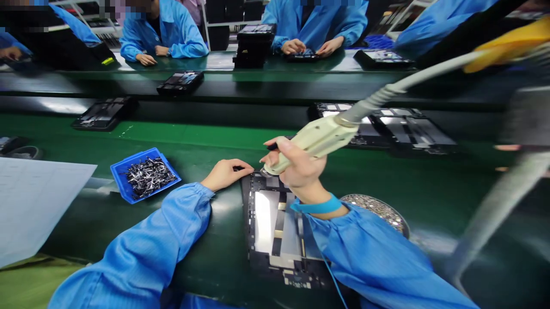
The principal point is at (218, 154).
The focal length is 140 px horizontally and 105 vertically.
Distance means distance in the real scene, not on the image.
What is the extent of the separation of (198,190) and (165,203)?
0.071 metres

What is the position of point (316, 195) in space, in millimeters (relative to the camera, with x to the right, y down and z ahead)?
(133, 73, 184)

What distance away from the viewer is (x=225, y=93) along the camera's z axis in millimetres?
851

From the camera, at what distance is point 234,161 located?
31.1 cm

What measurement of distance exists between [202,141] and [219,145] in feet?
0.202

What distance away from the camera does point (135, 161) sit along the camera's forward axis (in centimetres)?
36.1

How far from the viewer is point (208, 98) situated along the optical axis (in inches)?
33.31

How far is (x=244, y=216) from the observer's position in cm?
28.0

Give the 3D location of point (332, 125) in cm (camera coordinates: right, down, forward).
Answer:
(10.2, -3.5, 12.2)

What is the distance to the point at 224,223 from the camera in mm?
303

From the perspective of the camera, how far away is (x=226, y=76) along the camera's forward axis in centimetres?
79.5

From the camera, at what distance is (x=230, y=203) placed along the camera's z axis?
319mm

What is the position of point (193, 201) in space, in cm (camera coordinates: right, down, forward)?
(-4.7, 11.2, 24.5)

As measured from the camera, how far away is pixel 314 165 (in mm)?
159

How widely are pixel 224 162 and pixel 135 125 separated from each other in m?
0.431
